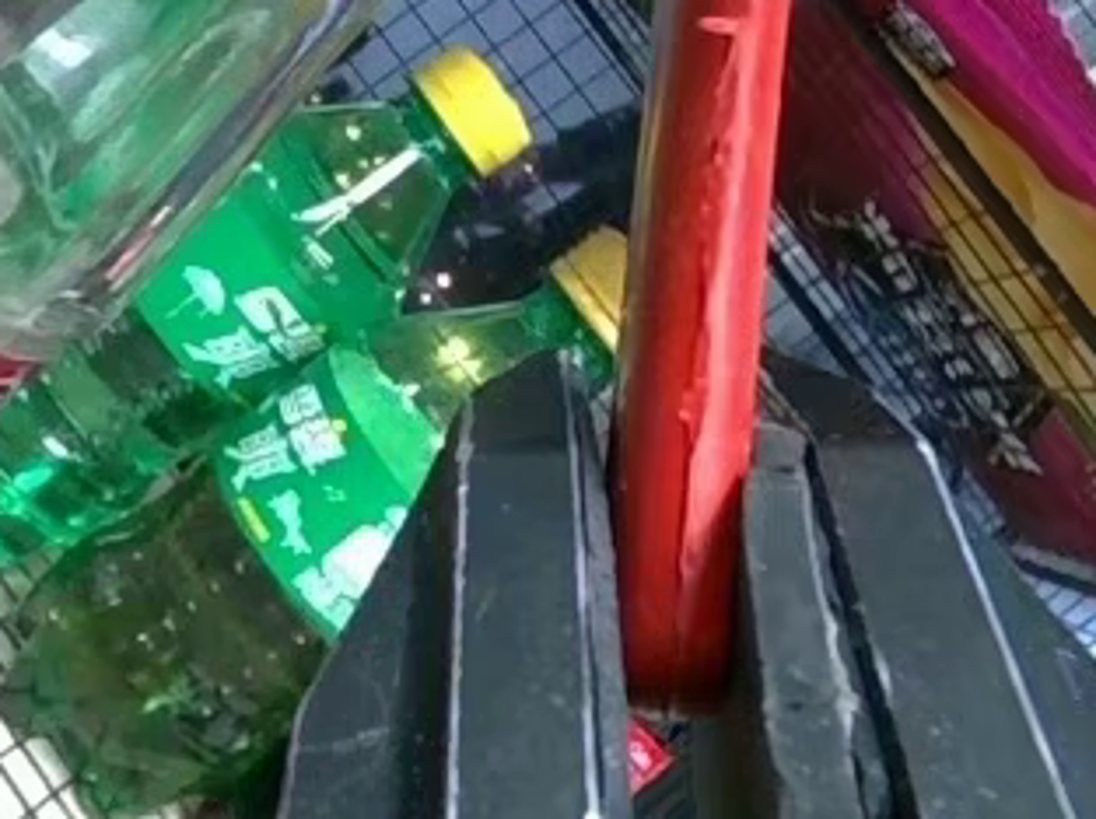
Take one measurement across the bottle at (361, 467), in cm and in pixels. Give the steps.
Actual size ≈ 15.4 cm
Opposite edges: (68, 761), (598, 231)
Size in the image = √((598 - 68)² + (761 - 231)²) = 750 px
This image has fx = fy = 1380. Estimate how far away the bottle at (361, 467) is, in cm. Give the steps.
Depth = focal length × actual size / size in the image = 1380 × 15.4 / 750 = 28.3 cm
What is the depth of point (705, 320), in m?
0.08
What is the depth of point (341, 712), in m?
0.07
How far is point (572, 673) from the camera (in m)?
0.07
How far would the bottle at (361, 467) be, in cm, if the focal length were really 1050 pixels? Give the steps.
Depth = focal length × actual size / size in the image = 1050 × 15.4 / 750 = 21.6 cm
